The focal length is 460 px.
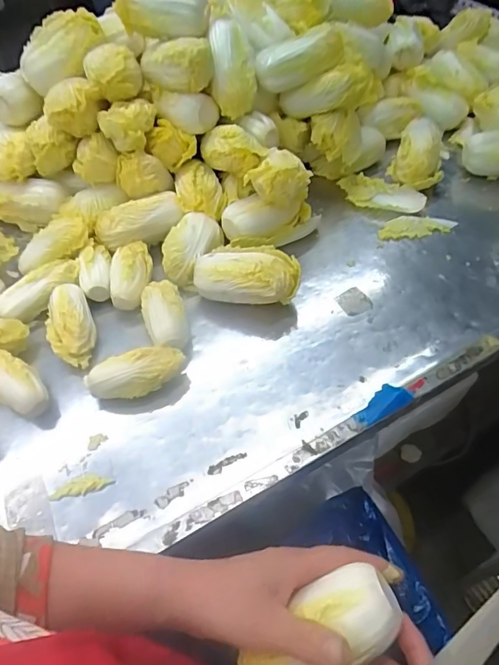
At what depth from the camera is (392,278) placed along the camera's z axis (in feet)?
2.204

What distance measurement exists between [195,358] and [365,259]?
0.303 metres

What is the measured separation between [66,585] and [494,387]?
1120mm

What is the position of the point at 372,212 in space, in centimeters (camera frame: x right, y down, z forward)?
(20.3, -19.8, 75.1)

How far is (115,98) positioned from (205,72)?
0.458ft

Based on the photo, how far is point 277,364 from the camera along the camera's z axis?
59.1cm

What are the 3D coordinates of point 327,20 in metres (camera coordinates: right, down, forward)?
(0.120, -0.480, 0.699)

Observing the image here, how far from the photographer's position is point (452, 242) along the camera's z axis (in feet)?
2.317

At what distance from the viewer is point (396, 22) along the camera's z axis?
894mm

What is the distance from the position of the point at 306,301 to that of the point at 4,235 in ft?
1.657

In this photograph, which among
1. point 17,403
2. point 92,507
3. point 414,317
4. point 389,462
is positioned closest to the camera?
point 92,507

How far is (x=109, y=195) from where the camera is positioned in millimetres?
710

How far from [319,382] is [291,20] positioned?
1.853ft

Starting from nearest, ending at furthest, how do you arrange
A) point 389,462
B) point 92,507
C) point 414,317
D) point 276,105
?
point 92,507, point 414,317, point 276,105, point 389,462

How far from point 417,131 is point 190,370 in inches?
21.84

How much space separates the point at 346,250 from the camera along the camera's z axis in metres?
0.708

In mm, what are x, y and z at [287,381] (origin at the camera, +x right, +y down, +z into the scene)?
(48, 62, 574)

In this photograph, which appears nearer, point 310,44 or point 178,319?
point 178,319

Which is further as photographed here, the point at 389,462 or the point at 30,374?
the point at 389,462

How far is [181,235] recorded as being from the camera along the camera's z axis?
2.153 feet

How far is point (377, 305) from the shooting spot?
0.645 meters

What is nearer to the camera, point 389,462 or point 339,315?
point 339,315

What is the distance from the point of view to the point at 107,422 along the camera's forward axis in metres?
0.539
